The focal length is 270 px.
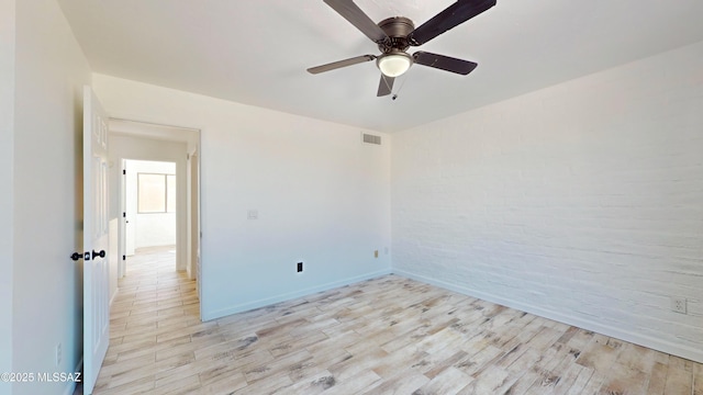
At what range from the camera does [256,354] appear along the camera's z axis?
7.61 feet

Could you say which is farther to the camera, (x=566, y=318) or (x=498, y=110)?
(x=498, y=110)

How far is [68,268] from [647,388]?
4.08 m

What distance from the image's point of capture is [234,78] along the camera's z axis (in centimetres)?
258

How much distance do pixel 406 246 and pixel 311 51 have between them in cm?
335

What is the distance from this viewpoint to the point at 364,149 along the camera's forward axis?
4457mm

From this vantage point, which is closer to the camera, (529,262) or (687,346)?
(687,346)

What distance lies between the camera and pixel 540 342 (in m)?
2.47

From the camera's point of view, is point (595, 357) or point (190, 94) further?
point (190, 94)

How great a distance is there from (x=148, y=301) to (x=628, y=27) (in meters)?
5.48

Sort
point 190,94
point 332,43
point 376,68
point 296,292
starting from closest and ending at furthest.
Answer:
point 332,43
point 376,68
point 190,94
point 296,292

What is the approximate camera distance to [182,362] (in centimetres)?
221

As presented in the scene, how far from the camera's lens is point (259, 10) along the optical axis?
1.67 meters

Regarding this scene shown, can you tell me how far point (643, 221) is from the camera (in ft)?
7.88

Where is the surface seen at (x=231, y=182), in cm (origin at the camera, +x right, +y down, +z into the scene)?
(-141, -17, 319)

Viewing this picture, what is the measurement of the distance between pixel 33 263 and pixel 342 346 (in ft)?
6.95

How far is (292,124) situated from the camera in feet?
12.0

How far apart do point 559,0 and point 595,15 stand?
0.37m

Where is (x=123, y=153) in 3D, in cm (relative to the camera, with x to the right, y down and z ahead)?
(-397, -78, 473)

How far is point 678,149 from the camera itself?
7.38 ft

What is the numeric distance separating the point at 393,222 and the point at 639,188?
3.03 metres

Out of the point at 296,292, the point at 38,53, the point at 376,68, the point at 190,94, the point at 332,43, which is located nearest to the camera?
the point at 38,53

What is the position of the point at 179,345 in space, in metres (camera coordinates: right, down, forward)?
(-1.57, 1.35, 2.48)
